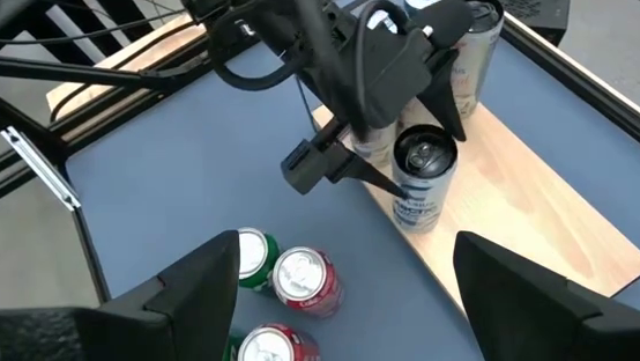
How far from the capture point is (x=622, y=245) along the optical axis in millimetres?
407

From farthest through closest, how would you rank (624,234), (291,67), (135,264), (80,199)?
1. (80,199)
2. (135,264)
3. (624,234)
4. (291,67)

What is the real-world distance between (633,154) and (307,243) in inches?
17.59

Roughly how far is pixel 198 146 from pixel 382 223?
0.328 m

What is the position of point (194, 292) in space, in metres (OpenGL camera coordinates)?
(-0.024, -0.022, -0.072)

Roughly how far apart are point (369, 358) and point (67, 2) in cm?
104.0

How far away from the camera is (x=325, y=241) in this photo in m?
0.514

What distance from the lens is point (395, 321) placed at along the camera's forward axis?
1.496ft

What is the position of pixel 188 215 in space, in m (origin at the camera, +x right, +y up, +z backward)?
(-0.199, -0.054, -0.566)

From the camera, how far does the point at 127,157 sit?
63.5 cm

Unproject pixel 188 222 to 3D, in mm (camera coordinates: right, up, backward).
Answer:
(-197, -63, -561)

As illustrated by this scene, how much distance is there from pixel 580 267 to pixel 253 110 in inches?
19.83

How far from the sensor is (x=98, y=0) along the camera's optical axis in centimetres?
96.2

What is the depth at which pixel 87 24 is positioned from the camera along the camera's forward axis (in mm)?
1006

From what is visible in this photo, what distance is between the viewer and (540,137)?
1.727 ft

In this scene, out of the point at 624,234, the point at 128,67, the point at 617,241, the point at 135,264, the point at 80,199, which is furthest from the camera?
the point at 128,67

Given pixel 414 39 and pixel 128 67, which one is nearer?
pixel 414 39

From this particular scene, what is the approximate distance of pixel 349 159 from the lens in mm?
294

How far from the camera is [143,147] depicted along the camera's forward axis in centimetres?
63.7

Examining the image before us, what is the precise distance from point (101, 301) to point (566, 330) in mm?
604

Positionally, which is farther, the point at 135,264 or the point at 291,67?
the point at 135,264

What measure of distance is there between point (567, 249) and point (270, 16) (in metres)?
0.396

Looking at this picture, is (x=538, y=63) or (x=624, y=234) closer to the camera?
(x=624, y=234)
